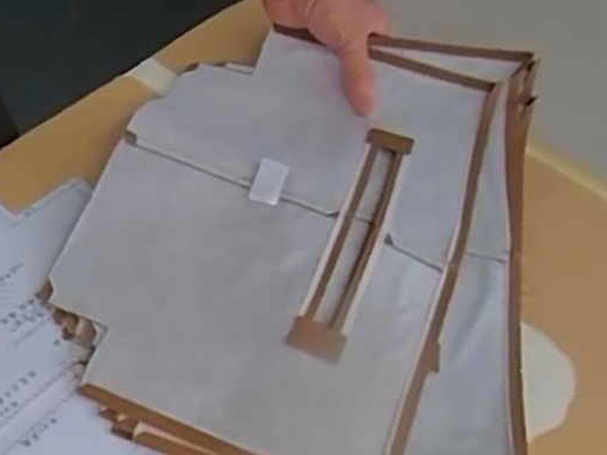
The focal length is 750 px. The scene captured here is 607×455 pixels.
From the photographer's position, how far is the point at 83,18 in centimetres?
62.3

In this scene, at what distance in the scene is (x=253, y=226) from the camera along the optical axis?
0.479 meters

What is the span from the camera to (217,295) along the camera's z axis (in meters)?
0.454

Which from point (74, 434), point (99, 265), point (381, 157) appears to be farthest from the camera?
point (381, 157)

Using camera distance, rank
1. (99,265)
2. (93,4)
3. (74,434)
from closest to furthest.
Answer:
1. (74,434)
2. (99,265)
3. (93,4)

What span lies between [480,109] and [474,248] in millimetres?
127

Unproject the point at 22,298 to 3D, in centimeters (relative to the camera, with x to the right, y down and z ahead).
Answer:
(-17.6, 4.5, 44.9)

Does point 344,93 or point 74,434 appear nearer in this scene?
point 74,434

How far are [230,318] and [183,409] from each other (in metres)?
0.062

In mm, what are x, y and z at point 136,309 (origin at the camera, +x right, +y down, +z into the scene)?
(-103, 50, 448)

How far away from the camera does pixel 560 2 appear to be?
98.8 cm

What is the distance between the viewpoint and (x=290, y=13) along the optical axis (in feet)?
1.853

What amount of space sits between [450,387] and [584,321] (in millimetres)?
240

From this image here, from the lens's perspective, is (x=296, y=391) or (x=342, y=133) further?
(x=342, y=133)

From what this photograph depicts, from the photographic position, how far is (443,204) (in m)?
0.528

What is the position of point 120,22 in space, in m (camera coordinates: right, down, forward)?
(-0.159, -0.178, 0.635)

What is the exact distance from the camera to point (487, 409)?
45.4 cm

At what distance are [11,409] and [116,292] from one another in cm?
9.3

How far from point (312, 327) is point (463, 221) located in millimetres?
138

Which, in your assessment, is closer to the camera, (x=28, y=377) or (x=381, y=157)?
(x=28, y=377)

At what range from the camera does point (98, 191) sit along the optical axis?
48.0 cm

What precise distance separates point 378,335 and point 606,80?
0.720 meters

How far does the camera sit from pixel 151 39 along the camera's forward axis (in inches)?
25.46
